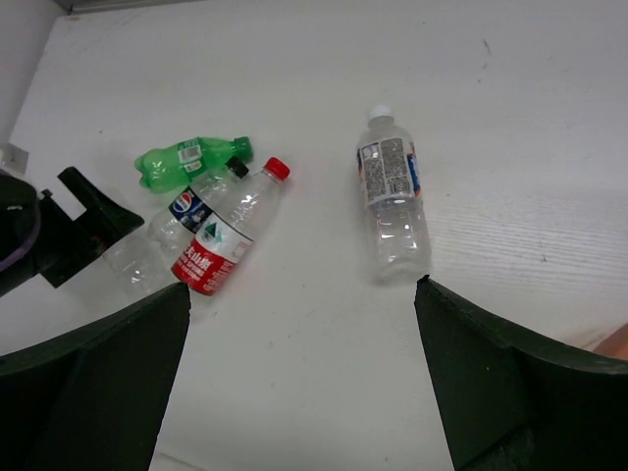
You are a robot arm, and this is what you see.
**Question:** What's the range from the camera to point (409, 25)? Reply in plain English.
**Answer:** It's about 0.527 m away.

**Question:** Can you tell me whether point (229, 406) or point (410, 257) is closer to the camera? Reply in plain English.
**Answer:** Point (410, 257) sits closer.

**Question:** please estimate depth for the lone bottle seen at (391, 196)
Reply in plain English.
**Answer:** Maybe 0.405 m.

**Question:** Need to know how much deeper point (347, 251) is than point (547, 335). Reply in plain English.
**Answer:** Close to 0.086 m.

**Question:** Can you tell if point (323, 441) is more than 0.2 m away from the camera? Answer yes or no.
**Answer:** Yes.

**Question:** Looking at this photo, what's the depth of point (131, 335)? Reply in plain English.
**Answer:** The depth is 0.102 m.

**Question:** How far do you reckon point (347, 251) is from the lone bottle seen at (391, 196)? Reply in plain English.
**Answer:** Best guess: 0.099 m.

